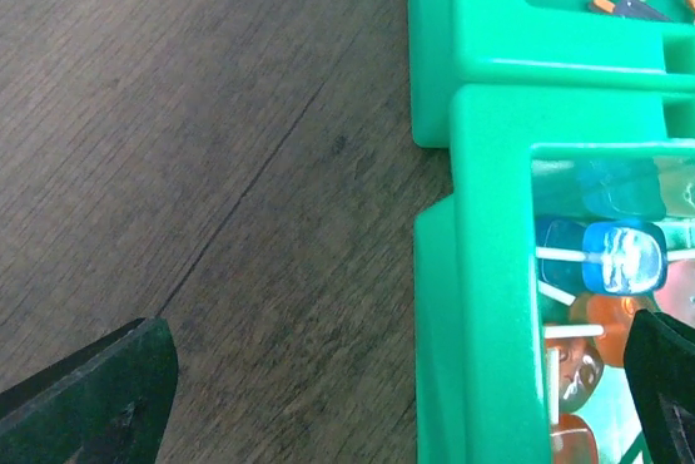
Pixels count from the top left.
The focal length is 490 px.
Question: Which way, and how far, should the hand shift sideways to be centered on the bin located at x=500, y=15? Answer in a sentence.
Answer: The horizontal offset in the image from the tool tip to the bin located at x=500, y=15 is 1.4 cm to the right.

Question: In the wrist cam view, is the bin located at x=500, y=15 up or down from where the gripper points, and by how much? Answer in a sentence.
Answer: The tool-frame vertical offset from the gripper line to the bin located at x=500, y=15 comes out to 6.2 cm up.

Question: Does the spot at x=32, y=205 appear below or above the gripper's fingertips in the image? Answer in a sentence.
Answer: The spot at x=32, y=205 appears above the gripper's fingertips in the image.

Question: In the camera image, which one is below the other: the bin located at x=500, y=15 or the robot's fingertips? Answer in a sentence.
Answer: In the camera image, the robot's fingertips are below the bin located at x=500, y=15.

